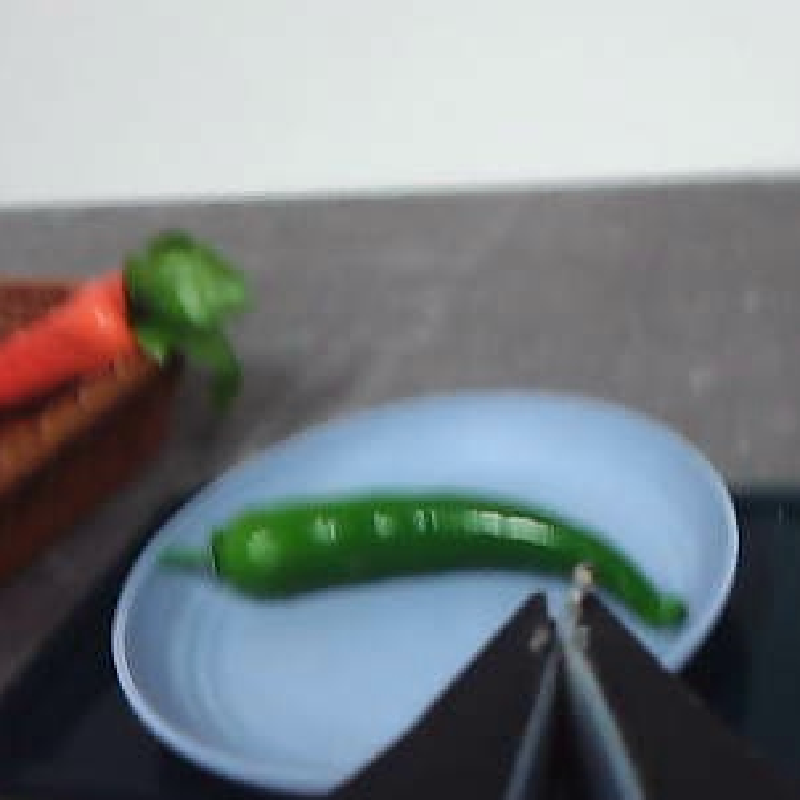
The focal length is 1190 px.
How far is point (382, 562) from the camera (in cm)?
40.3
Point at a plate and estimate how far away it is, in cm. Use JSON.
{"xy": [279, 695], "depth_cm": 37.2}
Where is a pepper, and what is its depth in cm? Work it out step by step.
Location: (308, 544)
Edge pixels: (212, 533), (637, 566)
Apparent span = √((637 − 212)² + (566 − 533)²) = 426 px
Physical span ≈ 14.4 cm
Depth = focal length × physical span / apparent span = 1190 × 14.4 / 426 = 40.2 cm
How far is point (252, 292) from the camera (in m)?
0.68
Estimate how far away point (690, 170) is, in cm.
75.1
